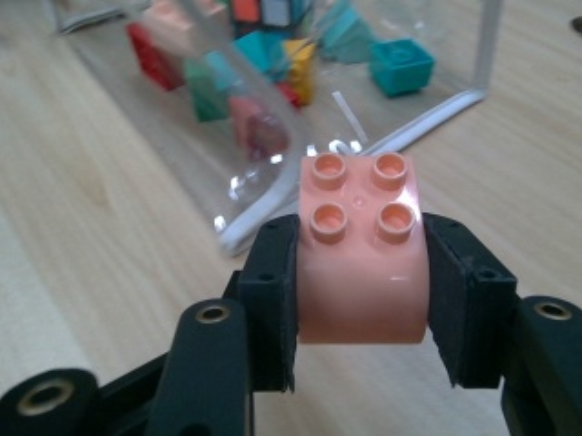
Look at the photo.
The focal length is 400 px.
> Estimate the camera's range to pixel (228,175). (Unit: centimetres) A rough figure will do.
22
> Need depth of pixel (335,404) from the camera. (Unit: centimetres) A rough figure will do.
15
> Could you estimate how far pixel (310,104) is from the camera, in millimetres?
251
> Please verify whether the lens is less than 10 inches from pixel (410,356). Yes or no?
Yes.
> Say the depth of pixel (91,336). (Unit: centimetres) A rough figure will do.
17
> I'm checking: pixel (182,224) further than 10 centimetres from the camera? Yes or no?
Yes.
